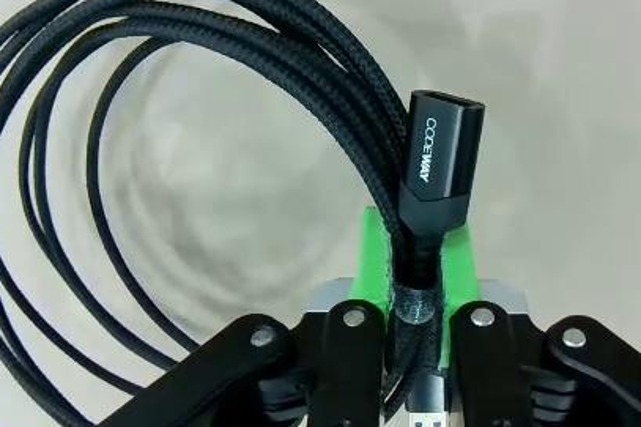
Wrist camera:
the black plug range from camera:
5 inches
